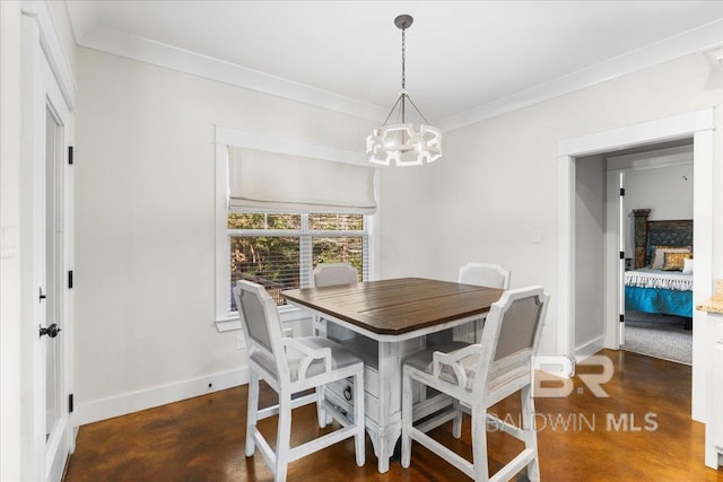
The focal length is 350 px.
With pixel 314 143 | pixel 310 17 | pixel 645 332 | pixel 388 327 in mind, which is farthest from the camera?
pixel 645 332

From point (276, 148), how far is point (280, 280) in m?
1.20

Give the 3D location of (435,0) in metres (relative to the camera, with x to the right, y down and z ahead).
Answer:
(0.44, -1.43, 2.05)

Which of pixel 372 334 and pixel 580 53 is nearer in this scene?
pixel 372 334

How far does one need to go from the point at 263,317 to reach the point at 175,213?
1495 millimetres

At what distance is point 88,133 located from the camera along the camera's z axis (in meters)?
2.28

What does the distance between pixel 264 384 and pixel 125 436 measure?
3.30ft

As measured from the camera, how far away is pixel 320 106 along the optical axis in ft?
11.0

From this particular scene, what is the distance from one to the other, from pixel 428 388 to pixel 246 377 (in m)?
1.65

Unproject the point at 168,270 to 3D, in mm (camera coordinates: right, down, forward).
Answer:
(-1432, 218, 2566)

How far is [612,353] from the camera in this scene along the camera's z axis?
3570mm

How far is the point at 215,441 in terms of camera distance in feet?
6.80

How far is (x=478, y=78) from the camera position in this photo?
3.03m

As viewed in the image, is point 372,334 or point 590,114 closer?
point 372,334

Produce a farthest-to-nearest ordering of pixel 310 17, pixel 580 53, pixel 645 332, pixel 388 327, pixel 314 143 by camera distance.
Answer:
pixel 645 332 > pixel 314 143 > pixel 580 53 > pixel 310 17 > pixel 388 327

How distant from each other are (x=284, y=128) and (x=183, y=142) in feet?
2.84

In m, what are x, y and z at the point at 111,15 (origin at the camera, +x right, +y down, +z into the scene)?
(-1.57, -1.42, 2.17)

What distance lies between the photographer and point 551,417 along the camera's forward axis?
2.35 m

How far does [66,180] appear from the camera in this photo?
202 cm

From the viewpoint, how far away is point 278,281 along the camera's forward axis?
3.19 metres

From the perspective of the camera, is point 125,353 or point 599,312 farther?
point 599,312

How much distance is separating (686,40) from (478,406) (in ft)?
9.33

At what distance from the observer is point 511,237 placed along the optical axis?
347cm
